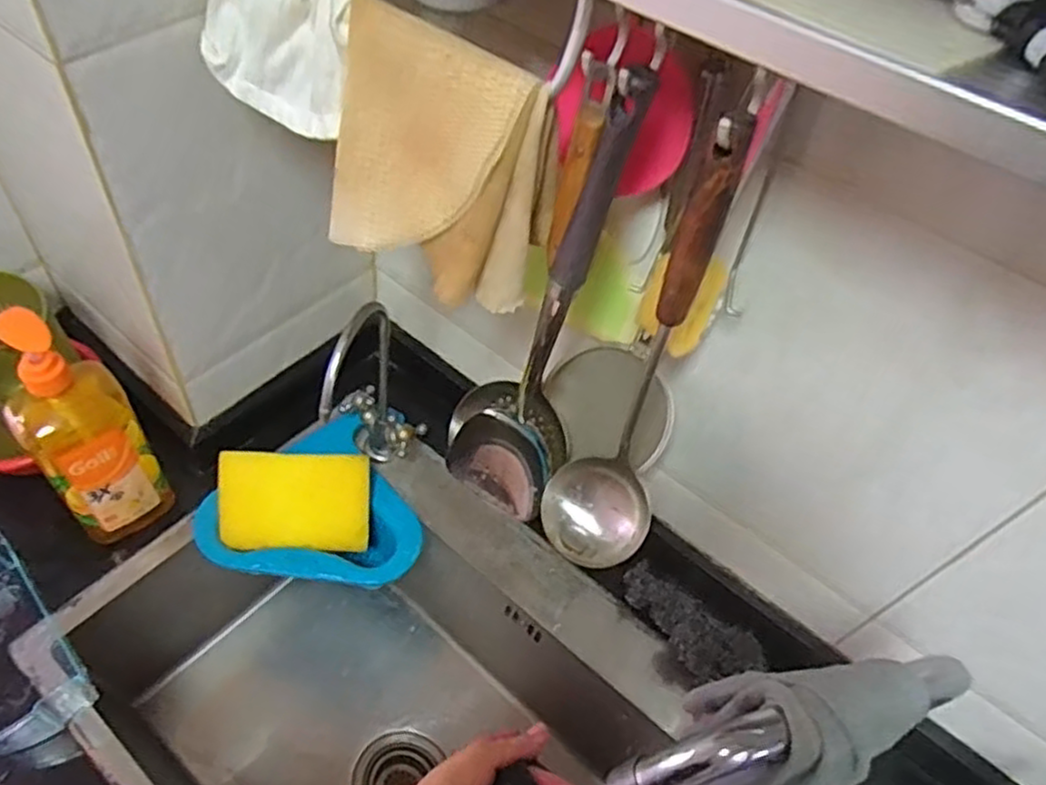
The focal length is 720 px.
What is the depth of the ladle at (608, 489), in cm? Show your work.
Endpoints: (724, 116), (605, 569)
Physical size: about 31.0 cm
Apparent size = sqrt((724 - 605)^2 + (569 - 116)^2) = 468 px
Distance from the camera = focal length * physical size / apparent size = 720 * 31.0 / 468 = 47.7 cm
